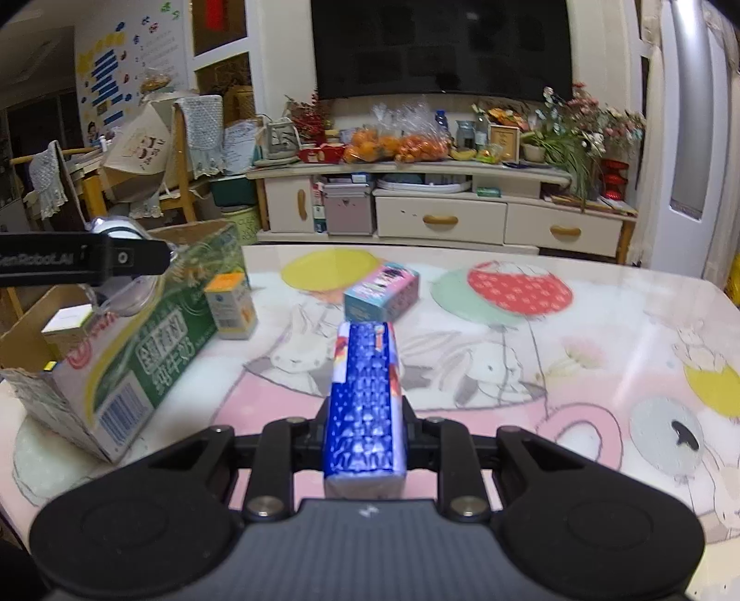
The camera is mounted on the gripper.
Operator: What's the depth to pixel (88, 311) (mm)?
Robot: I'd say 281mm.
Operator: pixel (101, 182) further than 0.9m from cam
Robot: Yes
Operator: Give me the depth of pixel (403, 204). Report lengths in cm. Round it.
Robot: 126cm from the camera.
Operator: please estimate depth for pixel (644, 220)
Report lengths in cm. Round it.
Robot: The camera is 99cm from pixel (644, 220).
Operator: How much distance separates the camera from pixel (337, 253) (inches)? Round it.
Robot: I'd say 20in.
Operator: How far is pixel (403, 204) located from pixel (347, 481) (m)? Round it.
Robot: Best guess: 1.29m.
